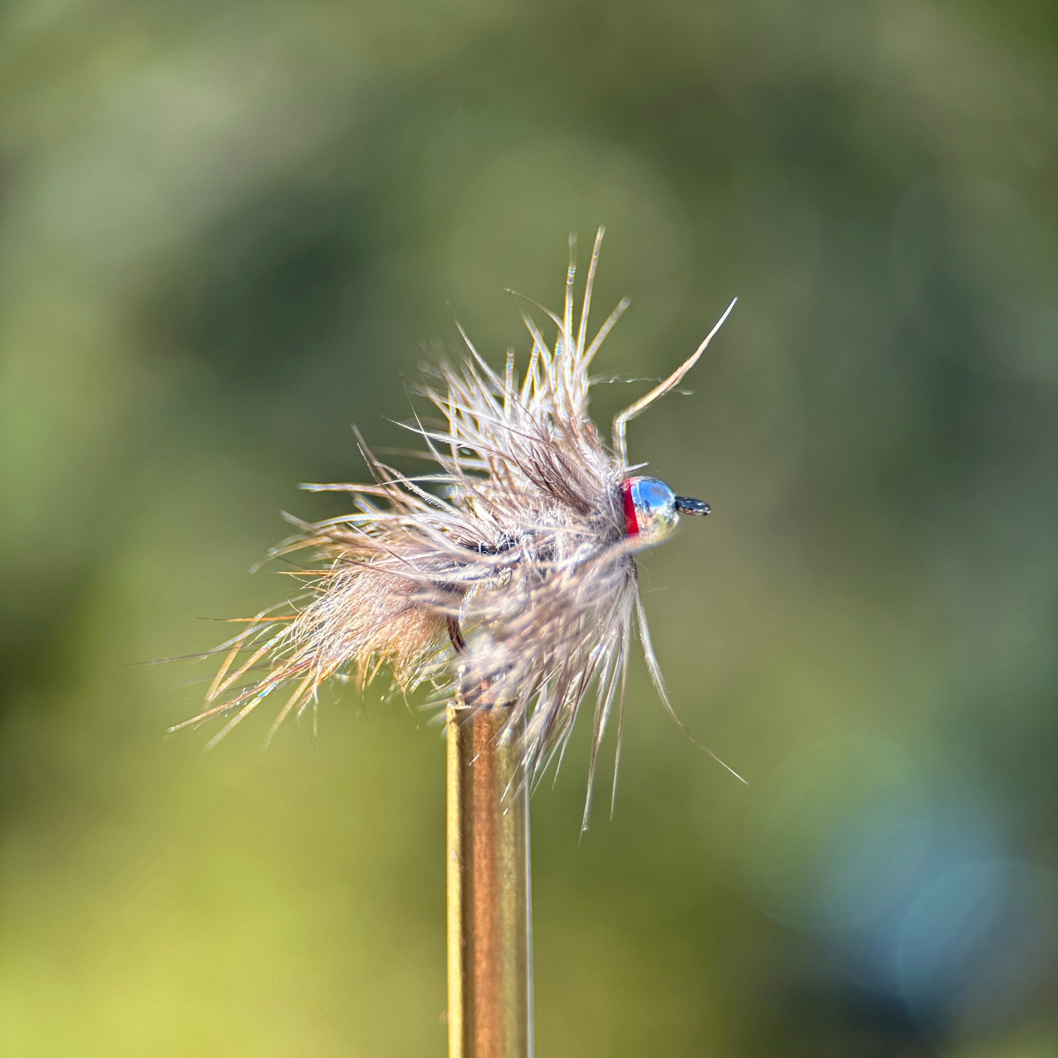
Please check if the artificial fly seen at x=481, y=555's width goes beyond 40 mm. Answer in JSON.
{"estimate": false}
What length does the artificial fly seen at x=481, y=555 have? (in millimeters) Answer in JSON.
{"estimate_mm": 30}
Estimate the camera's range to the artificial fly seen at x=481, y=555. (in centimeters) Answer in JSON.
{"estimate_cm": 5.0}
